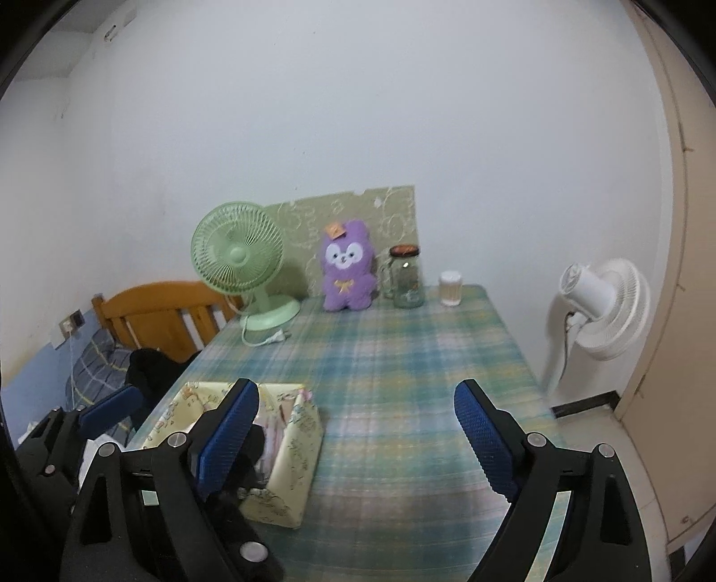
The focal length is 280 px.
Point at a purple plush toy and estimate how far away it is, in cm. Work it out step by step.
Location: (347, 257)
Edge pixels: (343, 224), (352, 309)
Size in pixels = sqrt((352 - 343)^2 + (309 - 224)^2) = 85 px
Real size ≈ 21.7 cm
Distance from the camera = focal length * real size / size in pixels = 280 * 21.7 / 85 = 71.5 cm
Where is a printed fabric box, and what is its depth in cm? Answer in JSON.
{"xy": [294, 477], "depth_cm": 23.9}
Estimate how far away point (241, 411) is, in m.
0.092
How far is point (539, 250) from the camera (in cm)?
65.7
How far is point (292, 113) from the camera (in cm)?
57.0
